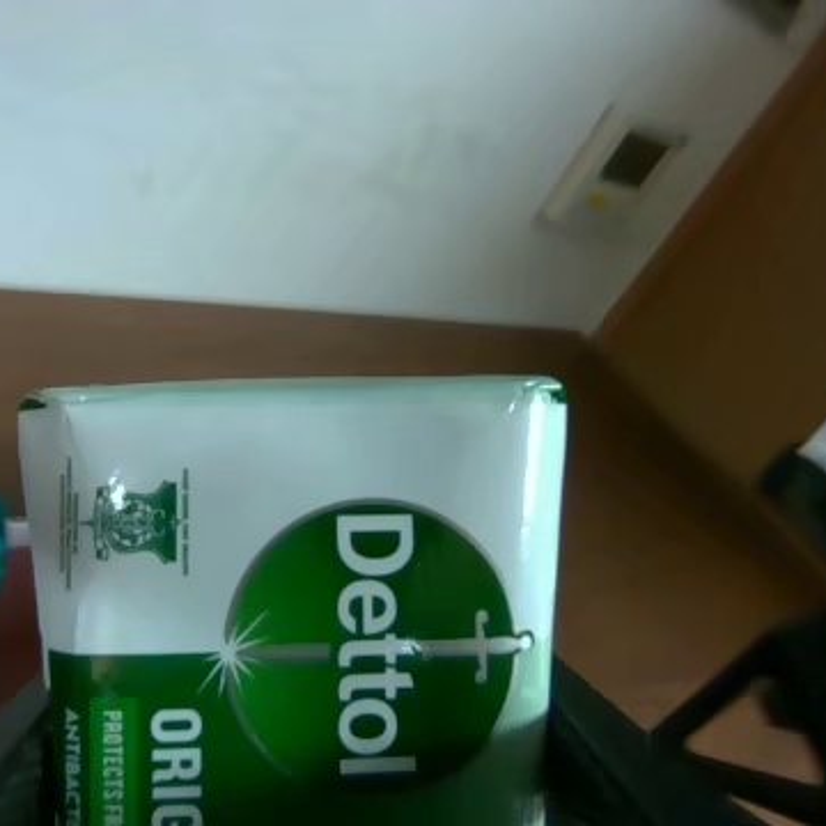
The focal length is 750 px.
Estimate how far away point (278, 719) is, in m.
0.072
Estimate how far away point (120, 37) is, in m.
0.439
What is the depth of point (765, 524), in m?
0.766
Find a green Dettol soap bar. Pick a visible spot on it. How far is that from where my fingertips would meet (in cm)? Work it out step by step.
Where the fingertips would meet: at (304, 679), depth ≈ 9.5 cm
Green Dettol soap bar: at (297, 528), depth ≈ 7.1 cm
Ahead = object depth - fingertip depth = 7.1 - 9.5 = -2.4 cm
Right of the fingertips ≈ 0.0 cm
Down from the fingertips ≈ -2.3 cm
Total distance = sqrt(ahead^2 + right^2 + down^2) = sqrt((-2.4)^2 + 0.0^2 + (-2.3)^2) = 3.3 cm
